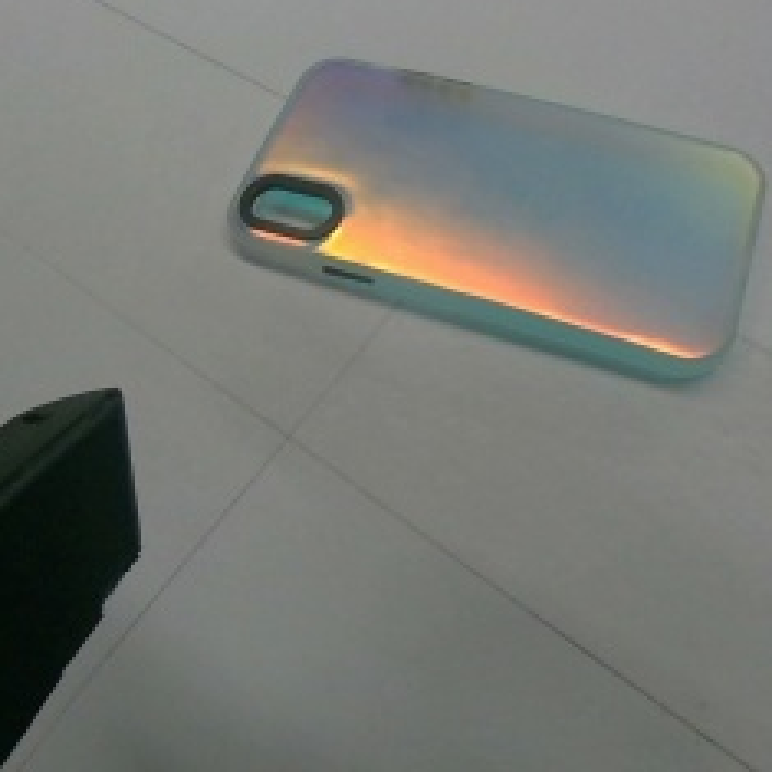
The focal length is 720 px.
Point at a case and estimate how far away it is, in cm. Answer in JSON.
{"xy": [504, 208], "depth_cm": 21.3}
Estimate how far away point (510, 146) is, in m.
0.223
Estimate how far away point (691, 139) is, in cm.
21.6
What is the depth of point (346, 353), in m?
0.202
